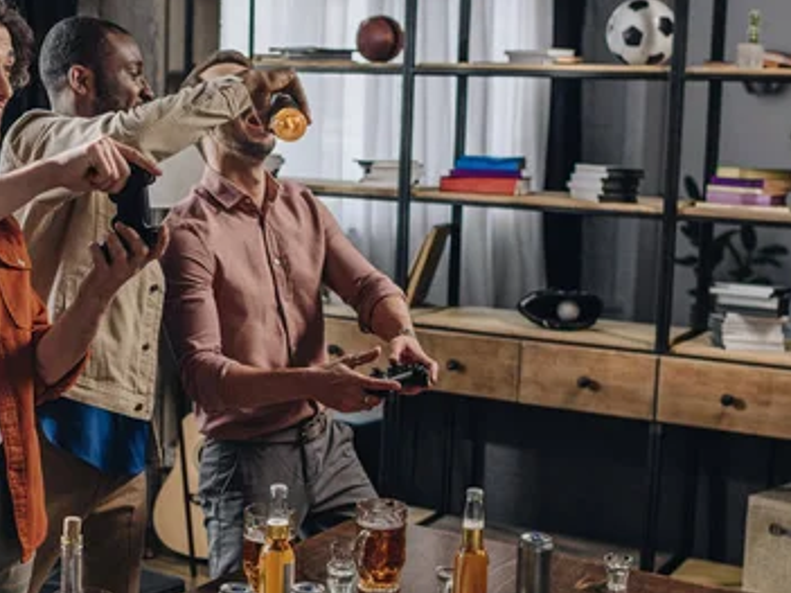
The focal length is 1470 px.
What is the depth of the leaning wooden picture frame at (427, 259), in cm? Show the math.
Endpoints: (444, 222), (411, 307)
Actual size ≈ 28.1 cm
Size in the image = √((444 − 411)² + (307 − 222)²) = 91 px
Distance from the camera = focal length × actual size / size in the image = 1470 × 28.1 / 91 = 453.9 cm
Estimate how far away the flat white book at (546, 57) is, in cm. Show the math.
Endpoints: (505, 57), (577, 56)
Actual size ≈ 21.1 cm
Size in the image = √((577 − 505)² + (57 − 56)²) = 72 px
Distance from the camera = focal length × actual size / size in the image = 1470 × 21.1 / 72 = 430.8 cm
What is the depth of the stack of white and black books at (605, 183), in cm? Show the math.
Endpoints: (567, 181), (639, 186)
Actual size ≈ 20.8 cm
Size in the image = √((639 − 567)² + (186 − 181)²) = 72 px
Distance from the camera = focal length × actual size / size in the image = 1470 × 20.8 / 72 = 424.7 cm
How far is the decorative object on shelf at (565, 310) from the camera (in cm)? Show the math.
Endpoints: (516, 307), (602, 313)
Actual size ≈ 25.0 cm
Size in the image = √((602 − 516)² + (313 − 307)²) = 86 px
Distance from the camera = focal length × actual size / size in the image = 1470 × 25.0 / 86 = 427.3 cm
